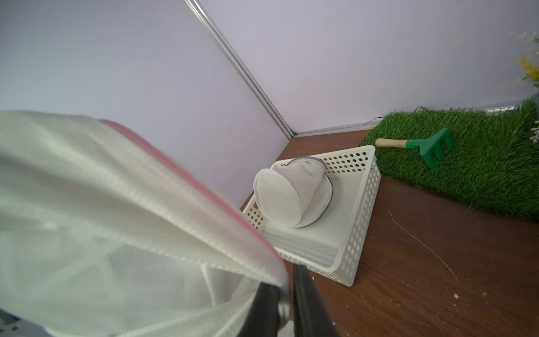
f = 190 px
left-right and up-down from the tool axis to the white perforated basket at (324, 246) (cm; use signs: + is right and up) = (9.7, -23.0)
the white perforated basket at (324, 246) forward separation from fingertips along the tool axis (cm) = 23.2
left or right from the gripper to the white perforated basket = right
